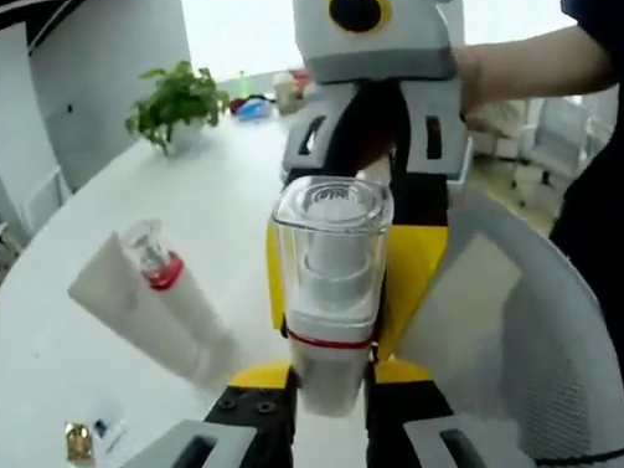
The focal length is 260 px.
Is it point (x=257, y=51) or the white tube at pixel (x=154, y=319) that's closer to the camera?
the white tube at pixel (x=154, y=319)
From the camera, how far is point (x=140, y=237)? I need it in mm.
approximately 184 millimeters
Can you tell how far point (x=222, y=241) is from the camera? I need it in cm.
approximately 43.3 centimeters
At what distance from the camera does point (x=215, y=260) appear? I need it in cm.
approximately 39.8 centimeters
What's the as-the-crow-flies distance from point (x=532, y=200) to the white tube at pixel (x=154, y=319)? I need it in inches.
approximately 100.2 inches
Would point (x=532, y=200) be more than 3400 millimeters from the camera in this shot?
no
